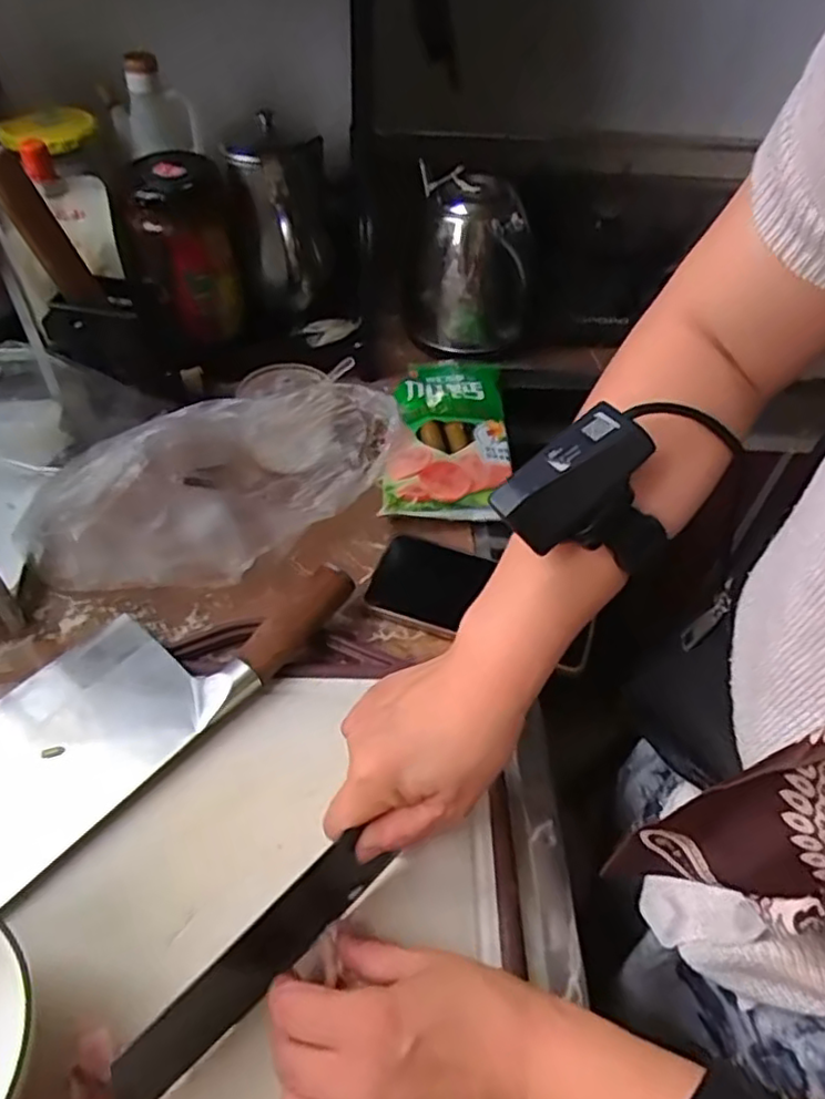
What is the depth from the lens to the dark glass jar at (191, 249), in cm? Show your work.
Opposite edges: (170, 151), (206, 349)
Actual size parallel to the image plane ≈ 18.1 cm
Size in the image = √((206 − 170)² + (349 − 151)²) = 201 px
Focal length ≈ 710 px
Distance from the camera = focal length × actual size / size in the image = 710 × 18.1 / 201 = 63.9 cm
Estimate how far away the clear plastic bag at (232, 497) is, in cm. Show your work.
Opposite edges: (21, 527), (385, 459)
Actual size parallel to the image plane ≈ 26.6 cm
Size in the image = √((385 − 21)² + (527 − 459)²) = 370 px
Distance from the camera = focal length × actual size / size in the image = 710 × 26.6 / 370 = 51.0 cm
